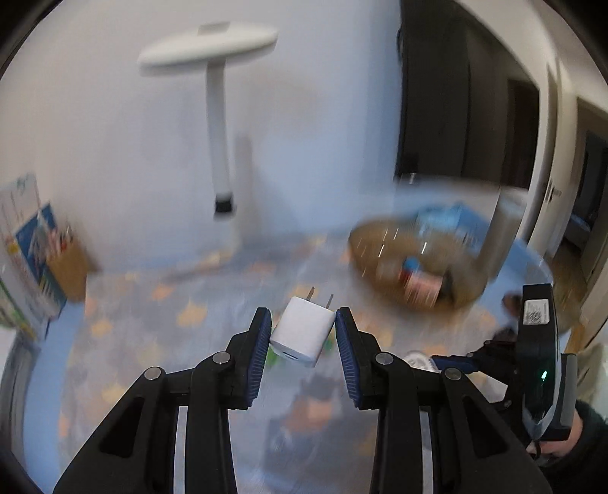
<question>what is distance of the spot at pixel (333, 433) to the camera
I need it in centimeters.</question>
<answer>Roughly 19.9 cm from the viewpoint.</answer>
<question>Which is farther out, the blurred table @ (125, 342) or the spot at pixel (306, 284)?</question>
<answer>The spot at pixel (306, 284).</answer>
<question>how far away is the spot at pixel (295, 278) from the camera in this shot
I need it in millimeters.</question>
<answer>That's 416 mm.</answer>
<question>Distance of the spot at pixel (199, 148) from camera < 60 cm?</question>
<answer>yes</answer>
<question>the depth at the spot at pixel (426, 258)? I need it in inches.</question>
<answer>Approximately 18.1 in.</answer>
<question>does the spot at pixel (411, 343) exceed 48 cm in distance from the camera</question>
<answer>no</answer>
